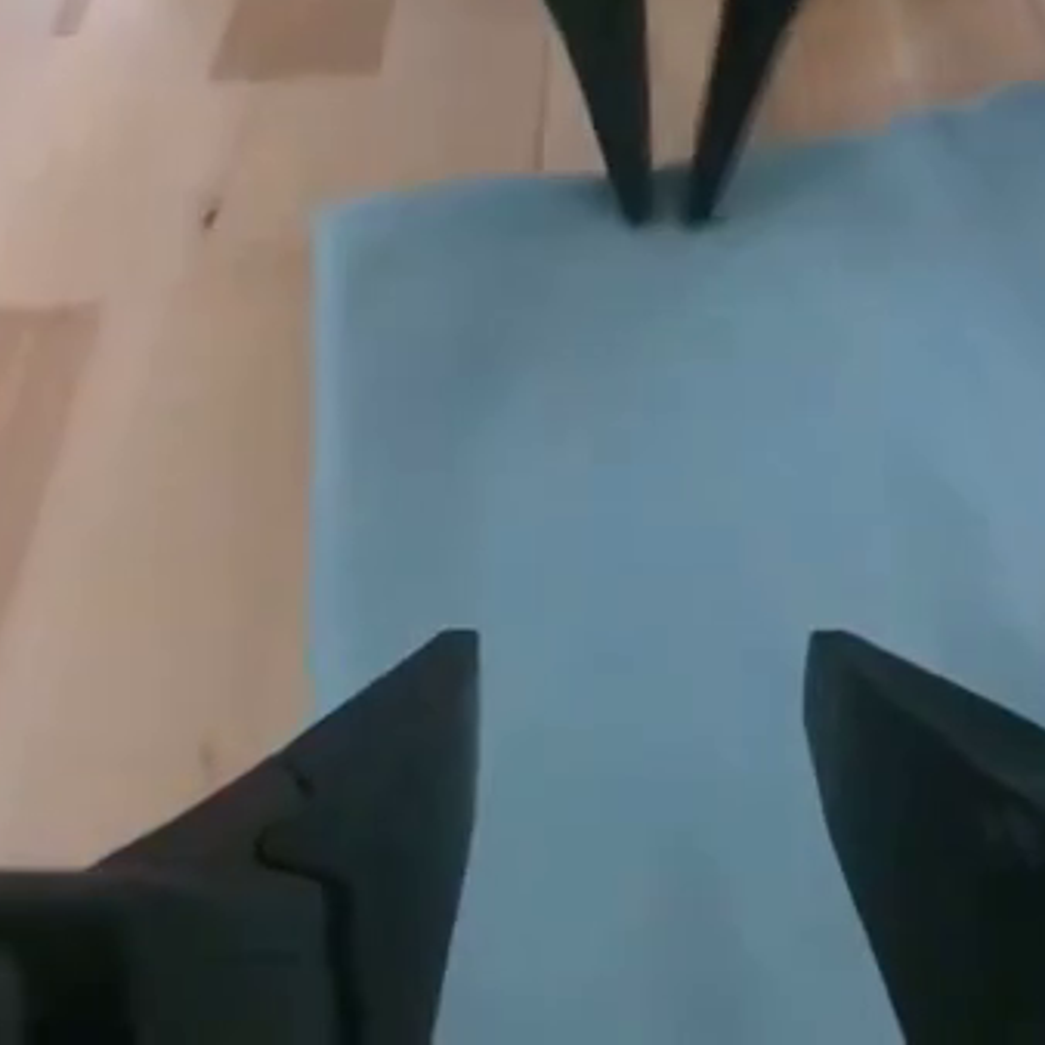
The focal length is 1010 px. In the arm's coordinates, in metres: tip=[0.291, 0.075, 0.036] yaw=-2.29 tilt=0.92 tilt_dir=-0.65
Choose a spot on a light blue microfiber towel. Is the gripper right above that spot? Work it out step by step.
Light blue microfiber towel: at (910, 412)
Going straight down, the gripper lands at: (647, 797)
Error right in the image: about 0.052 m
Error up in the image: about 0.070 m
Image right, in the arm's axes = (cos(yaw), sin(yaw)) = (cos(-2.29), sin(-2.29)) = (-0.659, -0.752)
Image up, in the arm's axes = (-sin(yaw), cos(yaw)) = (0.752, -0.659)
Move = error right * image right + error up * image up = 0.052 * (-0.659, -0.752) + 0.070 * (0.752, -0.659) = (0.018, -0.085) m
Goal = tip + move = (0.291, 0.075) + (0.018, -0.085) = (0.309, -0.010) m
Length of the move = sqrt(0.018^2 + (-0.085)^2) = 0.087 m
Lined up (within 0.02 m)? 0.087 >= 0.02, so no
